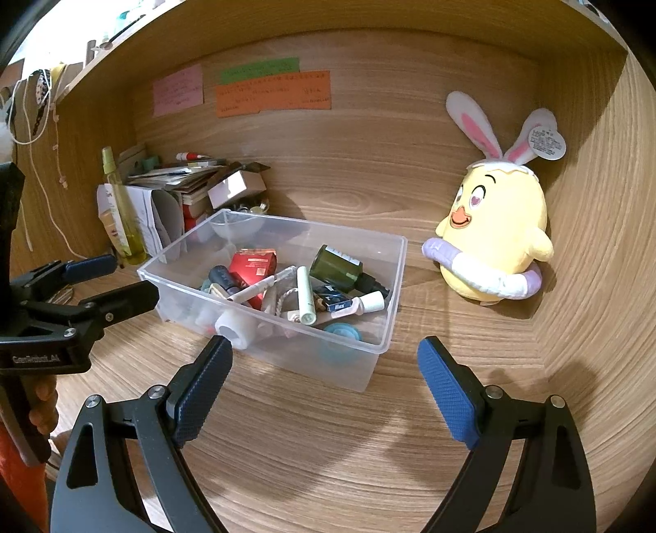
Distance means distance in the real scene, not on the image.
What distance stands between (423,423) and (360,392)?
6.3 cm

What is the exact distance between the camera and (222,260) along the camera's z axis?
348mm

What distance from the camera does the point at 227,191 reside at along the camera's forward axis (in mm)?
361

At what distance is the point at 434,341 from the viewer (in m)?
0.097

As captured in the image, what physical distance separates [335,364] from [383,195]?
0.286 m

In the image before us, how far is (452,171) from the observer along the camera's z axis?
0.322 m

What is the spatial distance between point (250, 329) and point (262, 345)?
2.2 cm

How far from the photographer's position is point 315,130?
34.7 centimetres

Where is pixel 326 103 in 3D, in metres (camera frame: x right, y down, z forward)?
(0.004, -0.252, 0.316)

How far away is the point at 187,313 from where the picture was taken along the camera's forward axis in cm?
23.0

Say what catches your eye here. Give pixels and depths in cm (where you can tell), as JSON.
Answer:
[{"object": "wood-grain desk", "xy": [328, 443], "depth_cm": 16.6}, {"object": "teal round lid", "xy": [342, 332]}]

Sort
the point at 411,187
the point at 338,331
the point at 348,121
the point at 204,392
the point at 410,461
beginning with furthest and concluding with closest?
1. the point at 411,187
2. the point at 348,121
3. the point at 338,331
4. the point at 410,461
5. the point at 204,392

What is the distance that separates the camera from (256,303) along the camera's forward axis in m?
0.282

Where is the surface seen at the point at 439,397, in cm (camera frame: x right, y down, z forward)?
(4.4, 4.8, 8.0)

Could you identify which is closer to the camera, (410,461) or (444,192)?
(410,461)

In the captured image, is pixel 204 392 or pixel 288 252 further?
pixel 288 252

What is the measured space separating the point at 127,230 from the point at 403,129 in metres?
0.475

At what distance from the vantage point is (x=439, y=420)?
0.565ft
